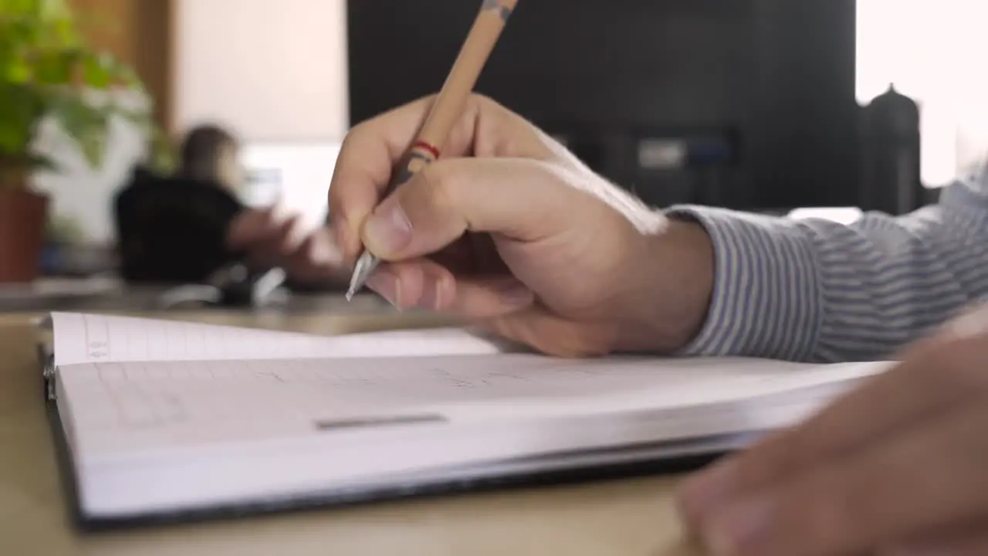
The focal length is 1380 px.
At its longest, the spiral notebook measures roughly 23.0 centimeters.
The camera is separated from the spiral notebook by 37.2 centimeters.
